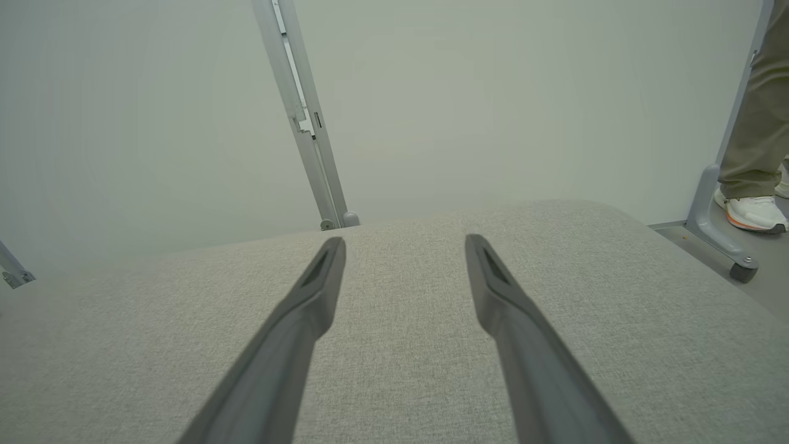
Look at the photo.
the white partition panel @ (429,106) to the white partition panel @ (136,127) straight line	67.6 cm.
